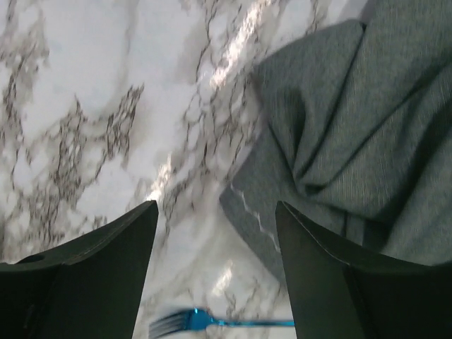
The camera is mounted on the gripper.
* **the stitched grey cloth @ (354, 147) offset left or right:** 10.3 centimeters to the right
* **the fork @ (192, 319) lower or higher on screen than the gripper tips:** lower
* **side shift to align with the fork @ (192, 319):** 2.9 centimeters to the left
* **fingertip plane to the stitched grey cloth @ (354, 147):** 6.9 centimeters
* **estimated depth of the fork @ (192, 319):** 27.1 centimeters
